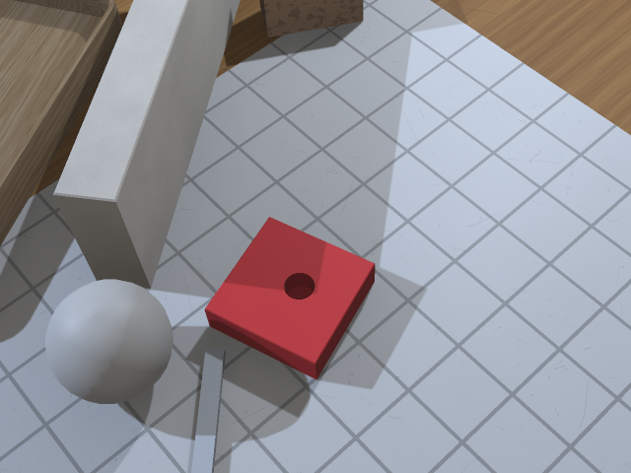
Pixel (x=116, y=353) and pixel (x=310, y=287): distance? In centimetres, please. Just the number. 10.7
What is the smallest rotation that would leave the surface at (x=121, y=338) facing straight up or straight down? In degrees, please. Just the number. 36
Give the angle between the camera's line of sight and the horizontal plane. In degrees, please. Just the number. 57
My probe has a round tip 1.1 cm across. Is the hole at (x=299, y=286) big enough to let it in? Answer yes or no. Yes.
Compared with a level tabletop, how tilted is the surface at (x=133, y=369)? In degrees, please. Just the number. 64
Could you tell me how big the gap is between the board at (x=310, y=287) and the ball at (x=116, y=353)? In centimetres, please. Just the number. 1.9
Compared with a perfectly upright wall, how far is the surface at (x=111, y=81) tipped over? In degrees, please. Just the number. 90
